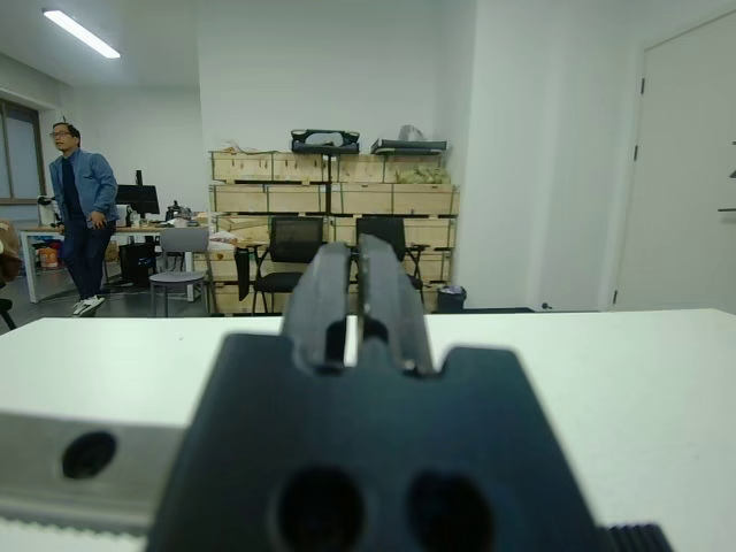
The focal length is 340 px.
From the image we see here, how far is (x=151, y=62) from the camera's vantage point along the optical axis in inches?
170.67

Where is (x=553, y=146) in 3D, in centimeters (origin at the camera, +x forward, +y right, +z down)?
(262.1, 157.2, -102.2)

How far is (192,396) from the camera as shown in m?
0.401

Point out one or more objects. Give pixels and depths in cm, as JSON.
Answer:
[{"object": "person", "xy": [83, 230], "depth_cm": 276.5}]

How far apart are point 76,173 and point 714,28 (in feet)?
14.275

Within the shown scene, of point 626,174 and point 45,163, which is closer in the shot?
point 626,174

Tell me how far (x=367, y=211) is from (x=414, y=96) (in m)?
1.219

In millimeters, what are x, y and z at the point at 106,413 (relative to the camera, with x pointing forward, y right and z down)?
(367, -267, 148)

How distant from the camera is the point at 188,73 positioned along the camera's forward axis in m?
4.540

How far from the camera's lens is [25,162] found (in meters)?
4.691

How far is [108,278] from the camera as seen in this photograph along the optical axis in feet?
13.149

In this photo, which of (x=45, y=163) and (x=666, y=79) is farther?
(x=45, y=163)

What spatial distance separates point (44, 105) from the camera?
4676mm

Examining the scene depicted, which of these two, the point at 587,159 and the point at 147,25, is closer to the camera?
the point at 587,159

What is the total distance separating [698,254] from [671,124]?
87.6cm

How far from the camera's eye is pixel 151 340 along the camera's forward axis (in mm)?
554

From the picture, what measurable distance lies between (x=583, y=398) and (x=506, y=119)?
2.752 m

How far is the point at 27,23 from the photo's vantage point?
351.0 cm
